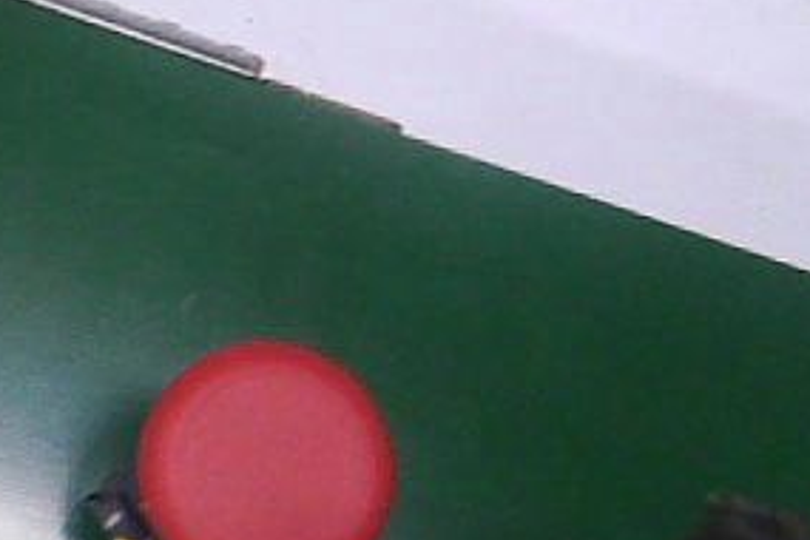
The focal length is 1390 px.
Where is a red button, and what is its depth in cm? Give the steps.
Location: (268, 444)
Endpoints: (140, 468), (393, 468)
Apparent span = 393 - 140 = 253 px
Real span ≈ 3.8 cm
Distance from the camera = focal length * real span / apparent span = 1390 * 3.8 / 253 = 20.9 cm
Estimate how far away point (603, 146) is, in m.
0.385
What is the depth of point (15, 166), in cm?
28.1
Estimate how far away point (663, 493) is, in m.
0.295
